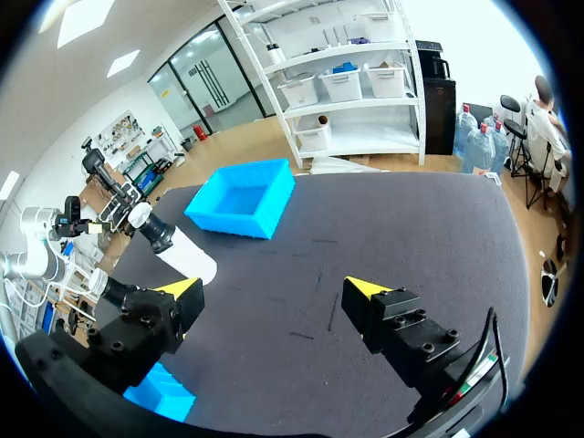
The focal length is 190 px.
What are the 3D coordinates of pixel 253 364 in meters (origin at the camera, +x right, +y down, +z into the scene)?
(-0.041, 0.220, 0.216)

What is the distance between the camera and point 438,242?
0.23 metres

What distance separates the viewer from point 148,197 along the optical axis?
3.19 m

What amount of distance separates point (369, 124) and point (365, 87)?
1.472 feet

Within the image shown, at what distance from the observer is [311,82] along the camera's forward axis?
114.4cm

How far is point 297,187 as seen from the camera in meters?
0.44

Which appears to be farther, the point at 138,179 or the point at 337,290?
the point at 138,179

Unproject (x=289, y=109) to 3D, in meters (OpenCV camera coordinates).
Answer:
(0.066, -0.835, 1.382)

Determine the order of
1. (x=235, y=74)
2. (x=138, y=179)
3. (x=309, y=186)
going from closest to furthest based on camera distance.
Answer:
(x=309, y=186)
(x=235, y=74)
(x=138, y=179)

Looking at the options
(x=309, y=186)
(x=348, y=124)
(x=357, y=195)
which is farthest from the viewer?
(x=348, y=124)

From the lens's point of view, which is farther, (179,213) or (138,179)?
(138,179)

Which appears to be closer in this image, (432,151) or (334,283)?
(334,283)

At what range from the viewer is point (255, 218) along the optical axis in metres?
0.33

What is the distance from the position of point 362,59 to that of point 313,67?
0.45 metres

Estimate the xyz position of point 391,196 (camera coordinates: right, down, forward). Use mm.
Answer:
(209, -32, 325)

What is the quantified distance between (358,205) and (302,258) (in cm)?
14.3

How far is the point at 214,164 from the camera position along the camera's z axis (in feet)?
8.94

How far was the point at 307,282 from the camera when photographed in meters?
0.28

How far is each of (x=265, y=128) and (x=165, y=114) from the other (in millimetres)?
3093

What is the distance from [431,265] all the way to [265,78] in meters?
1.51

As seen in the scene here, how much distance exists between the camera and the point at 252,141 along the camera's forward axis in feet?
8.98

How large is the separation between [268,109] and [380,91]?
263.5cm

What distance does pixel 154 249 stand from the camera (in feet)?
0.88
